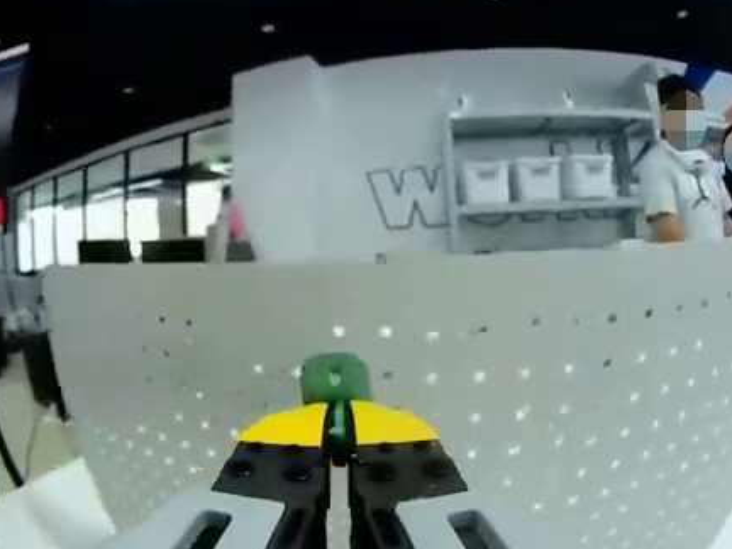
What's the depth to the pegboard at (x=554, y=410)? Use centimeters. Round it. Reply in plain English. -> The distance from the camera to the pegboard at (x=554, y=410) is 17 cm.
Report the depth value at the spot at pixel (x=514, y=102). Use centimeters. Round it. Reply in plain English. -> The distance between the lens and the spot at pixel (x=514, y=102) is 236 cm.
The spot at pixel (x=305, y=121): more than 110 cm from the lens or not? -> Yes.
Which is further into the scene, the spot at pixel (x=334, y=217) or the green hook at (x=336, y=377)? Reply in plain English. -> Out of the spot at pixel (x=334, y=217) and the green hook at (x=336, y=377), the one further from the camera is the spot at pixel (x=334, y=217).
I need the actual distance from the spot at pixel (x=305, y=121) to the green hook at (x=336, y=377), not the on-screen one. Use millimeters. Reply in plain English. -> The distance from the spot at pixel (x=305, y=121) to the green hook at (x=336, y=377) is 2701 mm.
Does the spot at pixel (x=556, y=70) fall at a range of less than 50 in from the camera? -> No.
